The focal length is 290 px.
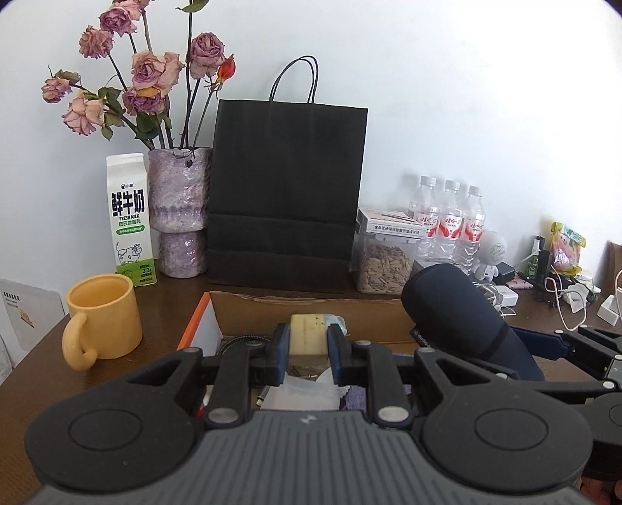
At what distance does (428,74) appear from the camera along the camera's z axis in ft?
1.604

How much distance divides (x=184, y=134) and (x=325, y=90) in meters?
0.283

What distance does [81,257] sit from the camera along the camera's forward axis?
0.589 meters

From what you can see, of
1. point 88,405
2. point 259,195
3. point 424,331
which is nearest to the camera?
point 88,405

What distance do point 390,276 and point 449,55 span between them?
0.513m

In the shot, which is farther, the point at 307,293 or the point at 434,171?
the point at 434,171

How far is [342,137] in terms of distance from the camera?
0.433 meters

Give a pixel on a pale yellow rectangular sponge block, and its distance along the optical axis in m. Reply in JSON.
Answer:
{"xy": [307, 337], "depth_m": 0.135}

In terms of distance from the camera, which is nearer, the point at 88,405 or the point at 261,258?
the point at 88,405

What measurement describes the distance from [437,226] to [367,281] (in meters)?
0.199

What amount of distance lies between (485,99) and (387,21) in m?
0.284

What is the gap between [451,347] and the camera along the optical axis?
0.152 meters

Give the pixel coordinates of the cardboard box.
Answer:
(311, 307)

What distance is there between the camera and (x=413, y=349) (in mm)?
366

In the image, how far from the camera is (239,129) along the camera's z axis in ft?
1.417

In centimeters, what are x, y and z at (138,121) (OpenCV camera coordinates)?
(-29.1, -23.6, 39.2)

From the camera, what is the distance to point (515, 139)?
0.536 meters

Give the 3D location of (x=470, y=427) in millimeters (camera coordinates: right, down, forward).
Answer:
(35, 37, 49)

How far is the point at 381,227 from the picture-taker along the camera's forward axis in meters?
0.422
